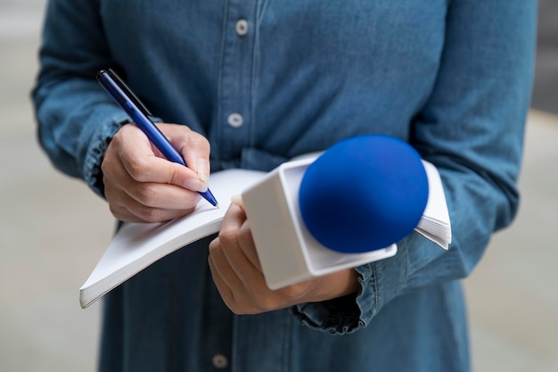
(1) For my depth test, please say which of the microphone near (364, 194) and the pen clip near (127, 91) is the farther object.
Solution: The pen clip.
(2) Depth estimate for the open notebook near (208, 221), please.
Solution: About 0.803 m.
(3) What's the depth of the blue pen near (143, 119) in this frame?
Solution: About 0.842 m.
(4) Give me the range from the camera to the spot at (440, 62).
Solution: About 0.976 m.
